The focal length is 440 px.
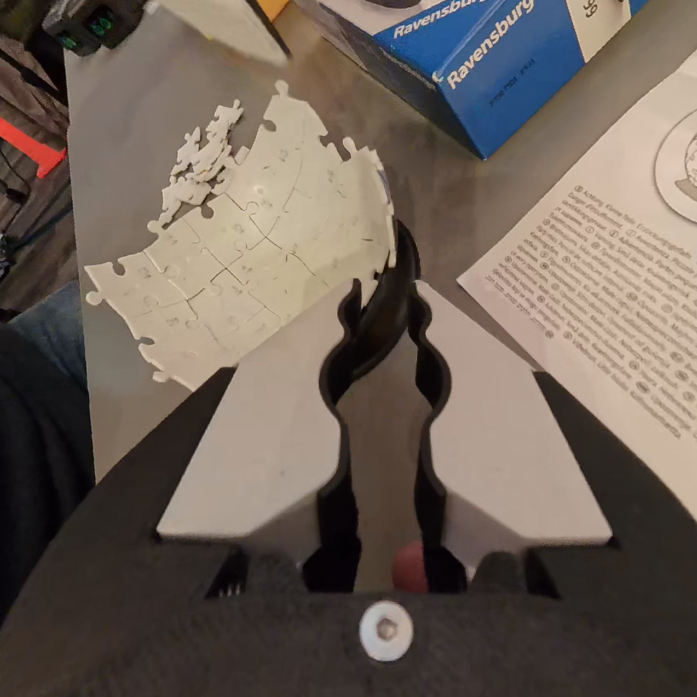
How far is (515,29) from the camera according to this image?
0.463 ft

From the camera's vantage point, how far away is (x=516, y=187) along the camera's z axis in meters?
0.17

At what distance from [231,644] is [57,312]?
43.5 cm

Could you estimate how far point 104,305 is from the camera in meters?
0.35

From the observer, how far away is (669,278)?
12.4 centimetres

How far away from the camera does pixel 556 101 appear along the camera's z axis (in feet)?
0.54

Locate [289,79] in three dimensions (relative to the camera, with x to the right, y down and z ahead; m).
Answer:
(-0.038, -0.185, 0.298)

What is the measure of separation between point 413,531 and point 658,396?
0.09 metres

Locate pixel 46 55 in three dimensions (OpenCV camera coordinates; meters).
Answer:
(-1.059, -1.049, 1.620)

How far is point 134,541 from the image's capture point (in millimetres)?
66

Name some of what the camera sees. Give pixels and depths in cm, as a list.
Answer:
- stand (388,304): 17.4 cm
- blue puzzle box (513,42): 14.4 cm

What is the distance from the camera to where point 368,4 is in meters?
0.18

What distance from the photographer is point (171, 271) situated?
8.19 inches

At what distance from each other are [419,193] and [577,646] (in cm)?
18.1
